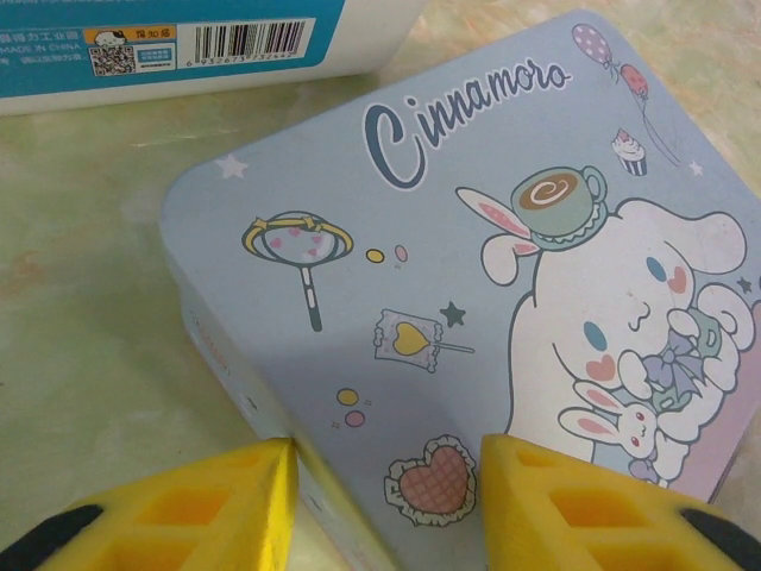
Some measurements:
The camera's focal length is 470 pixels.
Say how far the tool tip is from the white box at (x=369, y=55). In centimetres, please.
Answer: 16.5 centimetres
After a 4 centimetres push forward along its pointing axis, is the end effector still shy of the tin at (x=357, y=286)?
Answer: no
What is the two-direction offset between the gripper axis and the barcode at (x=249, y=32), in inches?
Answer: 1.9 inches to the left, 2.8 inches up
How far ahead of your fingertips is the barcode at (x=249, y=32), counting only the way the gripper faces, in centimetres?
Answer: 10.9 centimetres
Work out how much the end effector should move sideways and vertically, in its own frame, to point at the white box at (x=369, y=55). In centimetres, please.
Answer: 0.9 centimetres to the left, 6.1 centimetres up
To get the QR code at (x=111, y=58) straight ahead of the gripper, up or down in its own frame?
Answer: up
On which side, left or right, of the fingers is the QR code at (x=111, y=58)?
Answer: left
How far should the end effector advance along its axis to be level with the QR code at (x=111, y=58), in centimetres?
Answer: 8.9 centimetres
